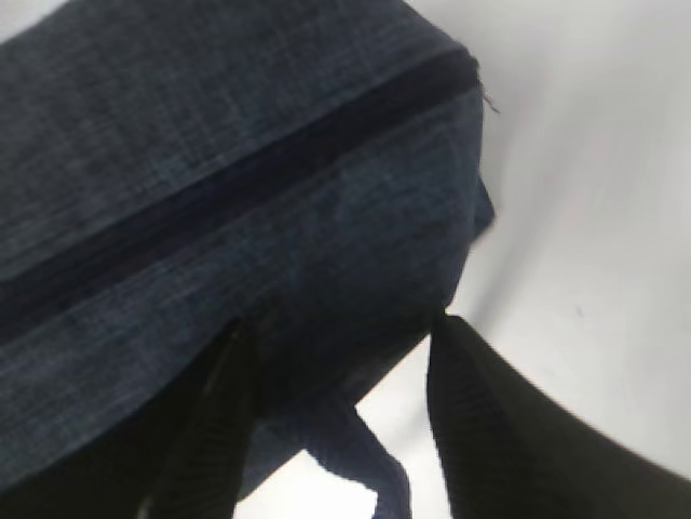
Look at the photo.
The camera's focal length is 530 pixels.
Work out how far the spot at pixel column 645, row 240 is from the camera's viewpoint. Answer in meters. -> ~0.25 meters
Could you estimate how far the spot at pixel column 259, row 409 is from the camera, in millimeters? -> ~132 millimeters
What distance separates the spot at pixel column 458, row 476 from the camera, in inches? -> ~4 inches
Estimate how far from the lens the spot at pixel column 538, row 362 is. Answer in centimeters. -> ~26 centimeters
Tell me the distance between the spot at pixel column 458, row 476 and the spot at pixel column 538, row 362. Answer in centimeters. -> ~18 centimeters
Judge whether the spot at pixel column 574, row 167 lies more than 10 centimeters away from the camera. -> Yes
